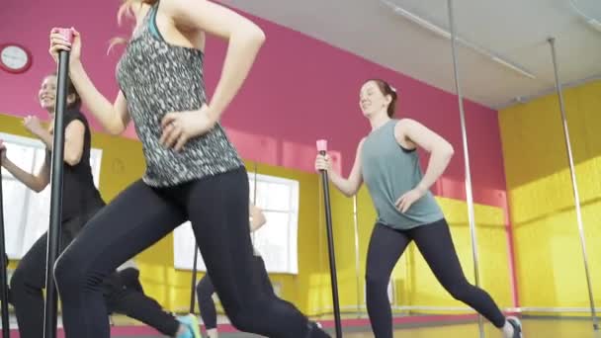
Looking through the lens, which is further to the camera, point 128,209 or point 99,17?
point 99,17

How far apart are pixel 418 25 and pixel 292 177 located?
1915 millimetres

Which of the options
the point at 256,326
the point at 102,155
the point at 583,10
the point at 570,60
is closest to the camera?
the point at 256,326

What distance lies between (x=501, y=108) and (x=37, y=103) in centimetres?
574

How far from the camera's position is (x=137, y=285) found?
7.82 ft

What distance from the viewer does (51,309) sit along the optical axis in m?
1.05

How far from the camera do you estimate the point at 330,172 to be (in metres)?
2.38

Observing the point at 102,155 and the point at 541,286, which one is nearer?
the point at 102,155

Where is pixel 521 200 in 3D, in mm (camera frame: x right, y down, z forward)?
(2803, 395, 6758)

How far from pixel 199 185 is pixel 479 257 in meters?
5.60

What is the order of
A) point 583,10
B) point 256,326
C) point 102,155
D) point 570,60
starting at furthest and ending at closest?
1. point 570,60
2. point 583,10
3. point 102,155
4. point 256,326

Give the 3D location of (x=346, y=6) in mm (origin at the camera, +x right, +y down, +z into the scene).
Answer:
(417, -1474, 4828)

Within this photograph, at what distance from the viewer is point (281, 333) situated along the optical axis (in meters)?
1.14

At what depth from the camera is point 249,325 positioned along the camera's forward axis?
111cm

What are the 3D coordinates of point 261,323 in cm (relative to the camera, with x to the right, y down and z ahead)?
(-8, 32, 111)

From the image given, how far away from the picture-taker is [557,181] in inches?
251

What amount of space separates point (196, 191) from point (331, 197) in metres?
4.02

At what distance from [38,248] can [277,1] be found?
11.2 feet

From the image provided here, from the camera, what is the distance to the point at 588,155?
20.2 ft

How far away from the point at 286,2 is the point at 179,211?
3.85 m

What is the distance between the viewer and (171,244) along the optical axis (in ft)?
12.5

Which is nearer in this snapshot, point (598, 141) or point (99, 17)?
point (99, 17)

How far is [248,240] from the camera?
1117 millimetres
